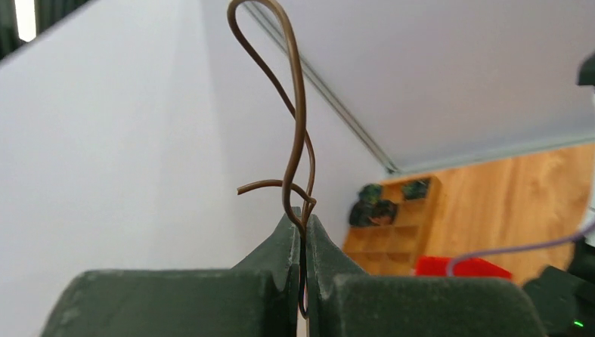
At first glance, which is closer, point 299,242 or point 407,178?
point 299,242

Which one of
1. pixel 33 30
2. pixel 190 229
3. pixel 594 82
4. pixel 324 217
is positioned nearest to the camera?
pixel 594 82

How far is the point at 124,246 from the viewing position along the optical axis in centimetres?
66.3

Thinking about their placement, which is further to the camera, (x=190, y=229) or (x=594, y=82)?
(x=190, y=229)

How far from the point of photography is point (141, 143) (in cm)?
71.6

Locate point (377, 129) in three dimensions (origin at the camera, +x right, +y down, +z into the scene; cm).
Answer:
(27.2, -13.1, 110.4)

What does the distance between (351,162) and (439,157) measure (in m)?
0.291

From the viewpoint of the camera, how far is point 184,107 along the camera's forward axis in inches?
31.07

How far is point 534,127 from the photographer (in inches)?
33.20

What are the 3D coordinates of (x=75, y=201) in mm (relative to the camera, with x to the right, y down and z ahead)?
(-424, 63, 628)

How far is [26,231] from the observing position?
0.579 m

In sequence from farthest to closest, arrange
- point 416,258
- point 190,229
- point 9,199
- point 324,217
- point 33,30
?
point 33,30 → point 324,217 → point 416,258 → point 190,229 → point 9,199

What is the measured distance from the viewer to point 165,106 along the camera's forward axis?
0.760 metres

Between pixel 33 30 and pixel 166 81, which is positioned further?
pixel 33 30

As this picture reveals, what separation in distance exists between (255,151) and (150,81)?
0.299 metres

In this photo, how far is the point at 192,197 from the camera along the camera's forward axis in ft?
2.507

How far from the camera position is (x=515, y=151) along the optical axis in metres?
0.904

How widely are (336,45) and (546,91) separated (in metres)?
0.536

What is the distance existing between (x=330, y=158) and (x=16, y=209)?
77.0cm

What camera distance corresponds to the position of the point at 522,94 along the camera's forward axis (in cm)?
79.3

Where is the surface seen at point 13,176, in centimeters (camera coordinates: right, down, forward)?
(-50.2, 1.4, 58.1)

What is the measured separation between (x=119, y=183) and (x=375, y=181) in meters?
0.813

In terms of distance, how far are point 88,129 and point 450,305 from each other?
76.9 centimetres
